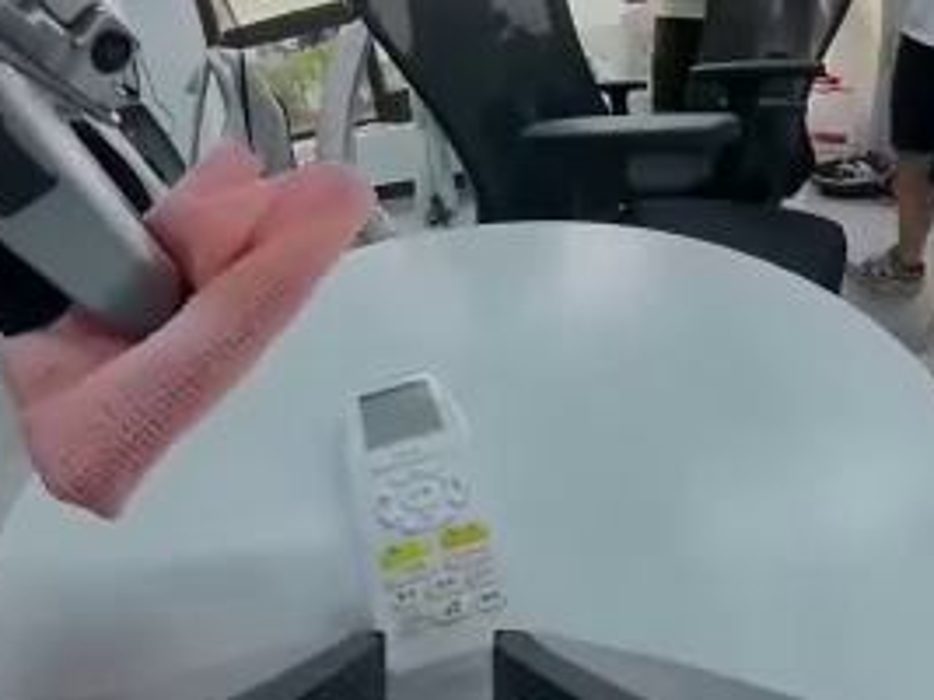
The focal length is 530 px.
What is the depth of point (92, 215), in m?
0.124
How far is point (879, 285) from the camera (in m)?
1.557
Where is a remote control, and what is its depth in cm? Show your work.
Pixel: (425, 505)
Edges: (359, 531), (479, 507)
Size in pixels = sqrt((479 - 359)**2 + (531 - 507)**2) = 122 px
Physical size ~ 4.6 cm
Distance from the camera = focal length * physical size / size in pixels = 530 * 4.6 / 122 = 20.0 cm
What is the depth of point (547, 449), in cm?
23.3
